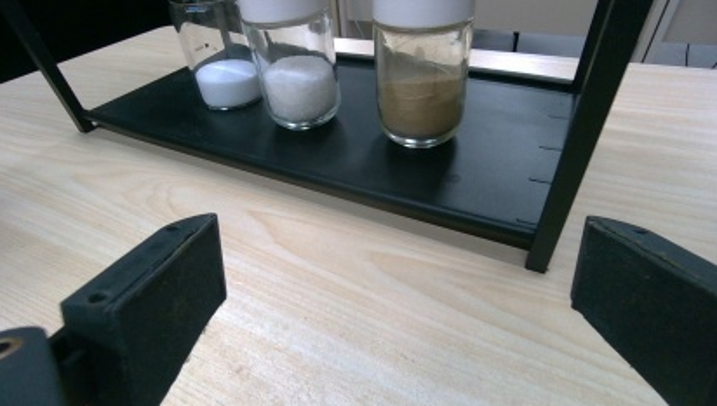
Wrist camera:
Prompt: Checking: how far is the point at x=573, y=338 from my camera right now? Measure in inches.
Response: 6.3 inches

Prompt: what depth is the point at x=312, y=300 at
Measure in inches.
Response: 7.3 inches

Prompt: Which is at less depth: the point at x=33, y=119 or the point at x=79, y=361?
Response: The point at x=79, y=361

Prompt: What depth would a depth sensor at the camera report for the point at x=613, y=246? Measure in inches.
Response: 3.2 inches

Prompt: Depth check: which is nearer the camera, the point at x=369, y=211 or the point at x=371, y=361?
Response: The point at x=371, y=361

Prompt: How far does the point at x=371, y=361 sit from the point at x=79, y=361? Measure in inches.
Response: 5.0 inches

